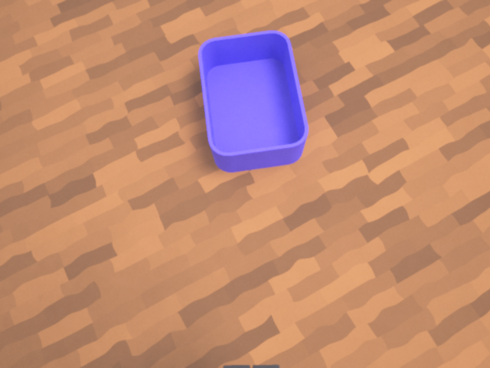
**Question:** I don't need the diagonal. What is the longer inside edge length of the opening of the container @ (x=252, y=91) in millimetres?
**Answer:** 67

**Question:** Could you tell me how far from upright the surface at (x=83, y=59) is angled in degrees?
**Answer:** 90

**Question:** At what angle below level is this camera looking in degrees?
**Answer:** 72

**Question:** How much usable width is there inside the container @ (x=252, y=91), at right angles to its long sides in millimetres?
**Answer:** 47

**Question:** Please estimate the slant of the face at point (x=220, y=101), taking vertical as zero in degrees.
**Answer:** 90

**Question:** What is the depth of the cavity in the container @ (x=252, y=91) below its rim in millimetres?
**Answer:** 23

